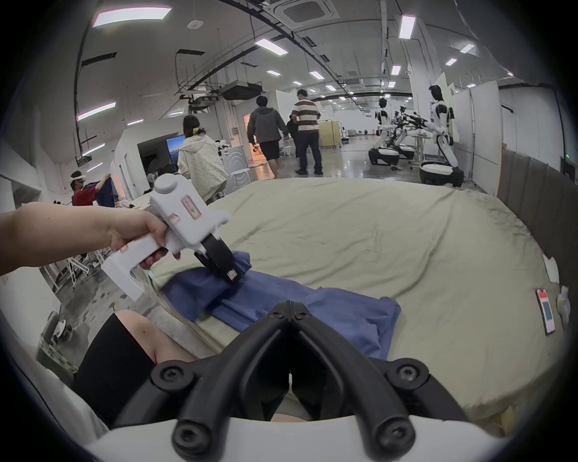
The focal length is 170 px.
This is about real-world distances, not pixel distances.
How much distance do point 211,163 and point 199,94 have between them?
6961 millimetres

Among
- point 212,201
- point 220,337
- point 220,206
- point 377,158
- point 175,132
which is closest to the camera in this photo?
point 220,337

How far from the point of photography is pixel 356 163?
385.1 cm

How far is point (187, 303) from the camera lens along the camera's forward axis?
309 mm

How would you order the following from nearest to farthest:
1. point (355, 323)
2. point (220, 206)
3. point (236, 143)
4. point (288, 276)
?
point (355, 323), point (288, 276), point (220, 206), point (236, 143)

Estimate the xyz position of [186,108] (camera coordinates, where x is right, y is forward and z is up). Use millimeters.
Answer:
(-4569, 5443, 5477)

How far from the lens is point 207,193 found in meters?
1.428

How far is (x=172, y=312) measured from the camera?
43.9cm

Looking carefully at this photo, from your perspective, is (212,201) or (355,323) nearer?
(355,323)

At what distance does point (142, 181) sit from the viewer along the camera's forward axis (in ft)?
15.090

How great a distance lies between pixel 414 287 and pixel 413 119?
2475 millimetres

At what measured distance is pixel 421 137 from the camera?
97.65 inches

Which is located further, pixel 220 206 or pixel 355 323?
pixel 220 206

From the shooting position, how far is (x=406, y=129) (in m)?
3.391

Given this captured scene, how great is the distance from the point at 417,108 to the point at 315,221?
6.269 meters

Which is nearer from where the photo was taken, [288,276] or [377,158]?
[288,276]

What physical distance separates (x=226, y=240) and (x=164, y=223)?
0.414 m

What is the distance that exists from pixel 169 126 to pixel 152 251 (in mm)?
8008

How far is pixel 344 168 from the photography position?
3.539 meters

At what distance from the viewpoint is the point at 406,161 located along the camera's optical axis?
3524mm

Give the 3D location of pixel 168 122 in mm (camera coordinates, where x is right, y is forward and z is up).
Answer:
(-4951, 4963, 4489)

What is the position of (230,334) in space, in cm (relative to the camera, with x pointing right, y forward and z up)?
(-11.9, 29.5, -20.8)

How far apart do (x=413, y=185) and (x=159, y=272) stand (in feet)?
4.465
